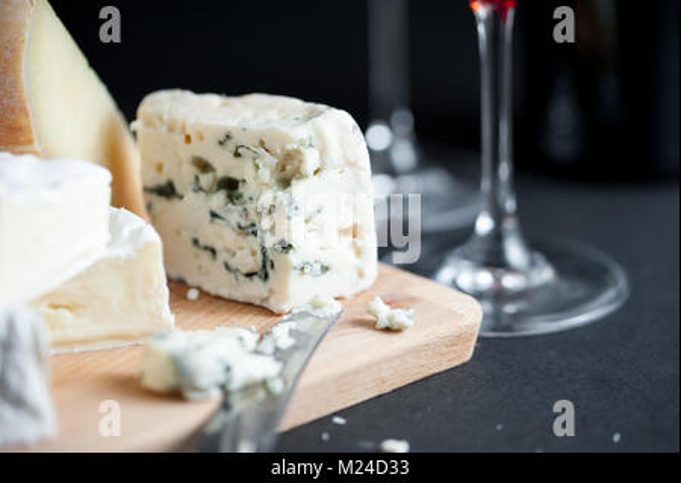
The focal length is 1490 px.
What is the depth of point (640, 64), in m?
0.74
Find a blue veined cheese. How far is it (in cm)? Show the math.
Position in the image: (258, 194)
Opposite edges: (136, 121), (376, 270)
Size in pixels = sqrt((376 - 136)**2 + (270 - 121)**2) = 282 px
Actual size ~ 10.7 cm
Distance from the camera = focal length * actual size / size in pixels = 1490 * 10.7 / 282 = 56.5 cm
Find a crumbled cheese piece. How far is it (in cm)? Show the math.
Position in the image: (205, 362)
Opposite edges: (143, 364), (277, 361)
Size in pixels = sqrt((277 - 143)**2 + (364 - 361)**2) = 134 px
Actual size ~ 4.4 cm
Distance from the camera = focal length * actual size / size in pixels = 1490 * 4.4 / 134 = 48.9 cm
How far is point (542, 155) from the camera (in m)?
0.82
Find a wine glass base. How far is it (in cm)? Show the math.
Position in the image: (548, 299)
Opposite edges: (435, 279), (627, 285)
Size in pixels = sqrt((627 - 435)**2 + (285 - 279)**2) = 192 px
Actual size ~ 8.0 cm
Distance from the camera = focal length * actual size / size in pixels = 1490 * 8.0 / 192 = 62.1 cm
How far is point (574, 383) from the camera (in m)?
0.54
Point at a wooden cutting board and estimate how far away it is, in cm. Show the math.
Position in the image: (315, 392)
Opposite edges: (34, 447), (478, 320)
Size in pixels = sqrt((478 - 34)**2 + (447 - 320)**2) = 462 px
Actual size ~ 16.1 cm
Distance from the camera = focal length * actual size / size in pixels = 1490 * 16.1 / 462 = 51.9 cm
